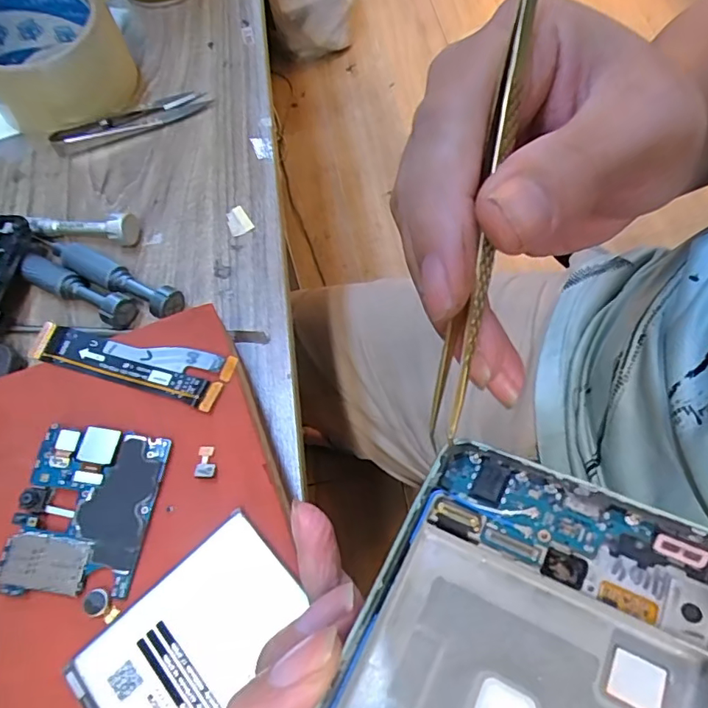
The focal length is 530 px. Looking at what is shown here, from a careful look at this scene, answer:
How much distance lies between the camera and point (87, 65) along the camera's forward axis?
1.064 feet

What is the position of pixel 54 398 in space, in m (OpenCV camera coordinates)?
(-0.127, 0.019, 0.224)

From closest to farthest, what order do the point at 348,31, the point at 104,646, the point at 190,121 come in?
the point at 104,646 → the point at 190,121 → the point at 348,31

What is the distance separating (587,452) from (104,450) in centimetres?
28.1

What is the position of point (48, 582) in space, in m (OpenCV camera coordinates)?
(-0.109, 0.081, 0.188)

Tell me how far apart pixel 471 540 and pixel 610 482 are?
24.1 centimetres

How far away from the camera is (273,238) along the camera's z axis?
305 millimetres

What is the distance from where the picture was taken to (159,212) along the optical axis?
0.317m

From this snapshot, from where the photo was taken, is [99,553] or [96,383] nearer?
[99,553]

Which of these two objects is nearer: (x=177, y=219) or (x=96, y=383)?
(x=96, y=383)

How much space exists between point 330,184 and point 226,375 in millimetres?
1214

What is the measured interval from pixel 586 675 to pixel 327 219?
49.48 inches

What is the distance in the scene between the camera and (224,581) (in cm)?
18.5

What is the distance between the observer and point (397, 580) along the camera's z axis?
12.6cm

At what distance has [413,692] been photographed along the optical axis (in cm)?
11.4

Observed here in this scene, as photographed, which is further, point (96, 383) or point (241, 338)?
point (241, 338)

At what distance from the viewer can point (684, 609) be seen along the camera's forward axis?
0.114m

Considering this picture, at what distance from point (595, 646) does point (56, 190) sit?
14.23 inches

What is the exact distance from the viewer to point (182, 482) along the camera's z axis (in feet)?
0.666

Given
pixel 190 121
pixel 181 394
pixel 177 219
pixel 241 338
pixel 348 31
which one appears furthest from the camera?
pixel 348 31

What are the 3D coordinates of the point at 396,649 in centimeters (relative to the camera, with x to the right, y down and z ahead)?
(1.0, 6.7, 11.9)

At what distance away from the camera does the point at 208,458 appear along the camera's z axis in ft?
0.681

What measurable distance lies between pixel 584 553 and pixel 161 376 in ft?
0.569
